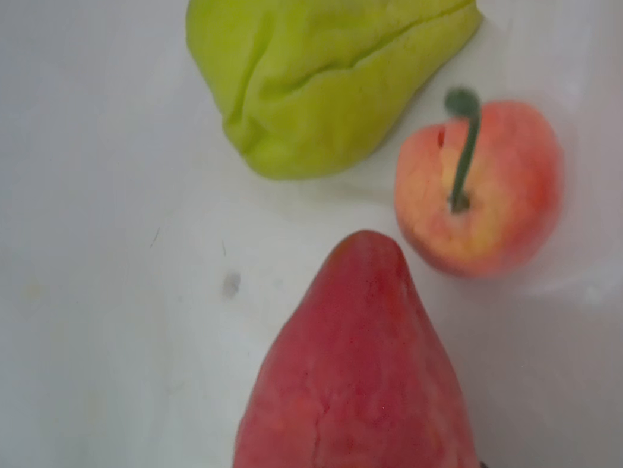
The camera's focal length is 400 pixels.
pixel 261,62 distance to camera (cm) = 10
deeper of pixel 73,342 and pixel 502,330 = pixel 73,342
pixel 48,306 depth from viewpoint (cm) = 19
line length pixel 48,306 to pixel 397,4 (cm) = 19
